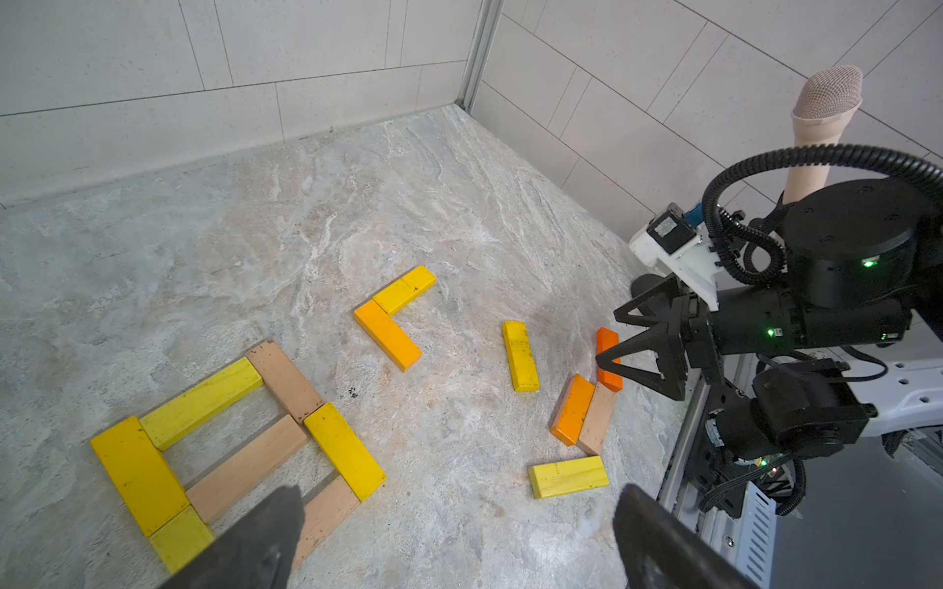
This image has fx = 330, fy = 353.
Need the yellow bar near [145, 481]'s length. 0.087 meters
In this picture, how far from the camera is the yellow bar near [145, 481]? 0.254 meters
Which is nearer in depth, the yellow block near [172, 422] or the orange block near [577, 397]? the yellow block
